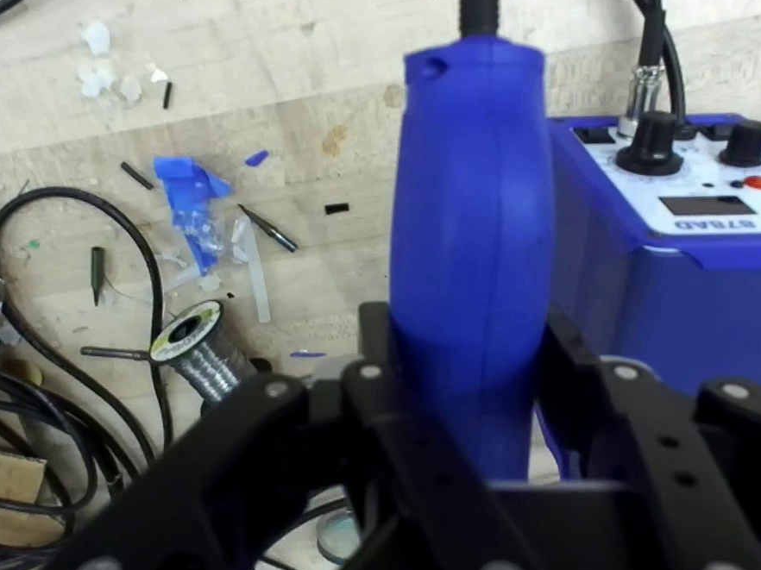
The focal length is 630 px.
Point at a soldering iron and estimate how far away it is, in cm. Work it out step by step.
Position in the image: (473, 219)
Edges: (393, 217), (553, 228)
Apparent size = sqrt((553 - 393)**2 + (228 - 217)**2) = 160 px
Actual size ~ 3.6 cm
Distance = focal length * actual size / apparent size = 630 * 3.6 / 160 = 14.2 cm
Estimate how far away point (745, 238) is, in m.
0.218
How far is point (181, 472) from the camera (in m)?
0.095
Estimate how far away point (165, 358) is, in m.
0.362
